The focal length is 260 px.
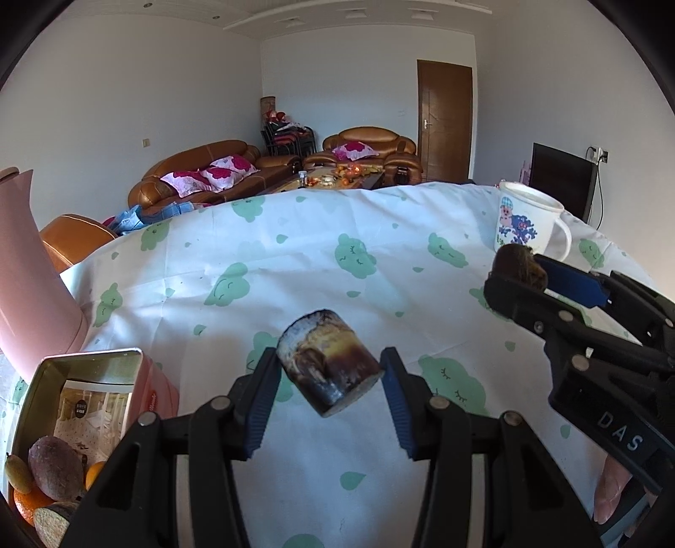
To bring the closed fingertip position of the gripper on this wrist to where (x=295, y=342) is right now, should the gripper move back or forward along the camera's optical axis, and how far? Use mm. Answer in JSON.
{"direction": "back", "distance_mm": 29}

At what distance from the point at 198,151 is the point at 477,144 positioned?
3.98 metres

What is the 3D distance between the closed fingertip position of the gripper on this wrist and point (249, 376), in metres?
0.05

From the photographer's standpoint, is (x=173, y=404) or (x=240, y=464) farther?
(x=173, y=404)

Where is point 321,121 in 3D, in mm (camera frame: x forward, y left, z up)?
(3573, 141, 2723)

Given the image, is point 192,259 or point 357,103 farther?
point 357,103

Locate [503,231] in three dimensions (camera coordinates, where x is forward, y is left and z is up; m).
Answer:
(0.277, -0.228, 0.075)

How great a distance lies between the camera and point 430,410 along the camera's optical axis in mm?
72

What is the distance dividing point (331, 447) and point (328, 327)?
0.266 feet

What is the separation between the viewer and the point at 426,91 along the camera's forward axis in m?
2.92

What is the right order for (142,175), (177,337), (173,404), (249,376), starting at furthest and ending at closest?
(142,175)
(177,337)
(173,404)
(249,376)

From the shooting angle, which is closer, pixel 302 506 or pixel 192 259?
pixel 302 506

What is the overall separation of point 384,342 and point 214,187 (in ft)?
8.04

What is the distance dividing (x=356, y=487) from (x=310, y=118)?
4.54 m

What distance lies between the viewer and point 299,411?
0.499 ft

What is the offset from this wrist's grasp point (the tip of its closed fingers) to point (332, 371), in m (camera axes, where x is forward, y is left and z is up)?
(-0.037, -0.001, 0.004)

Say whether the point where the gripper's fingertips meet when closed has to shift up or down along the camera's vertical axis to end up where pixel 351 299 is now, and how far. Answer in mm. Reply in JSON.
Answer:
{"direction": "up", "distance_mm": 25}

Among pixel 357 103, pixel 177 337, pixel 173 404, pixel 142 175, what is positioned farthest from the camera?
pixel 357 103

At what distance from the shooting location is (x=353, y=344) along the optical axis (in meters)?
0.10

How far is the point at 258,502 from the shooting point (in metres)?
0.10

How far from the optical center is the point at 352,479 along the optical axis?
0.371ft

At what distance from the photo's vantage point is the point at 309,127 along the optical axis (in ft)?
12.01

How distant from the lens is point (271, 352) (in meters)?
0.11

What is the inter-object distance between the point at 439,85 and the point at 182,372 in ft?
14.82

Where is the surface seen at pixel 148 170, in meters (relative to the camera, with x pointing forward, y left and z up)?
(1.984, 1.890, 1.229)

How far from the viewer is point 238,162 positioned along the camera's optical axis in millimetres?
2607

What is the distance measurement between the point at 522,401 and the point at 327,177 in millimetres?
1993
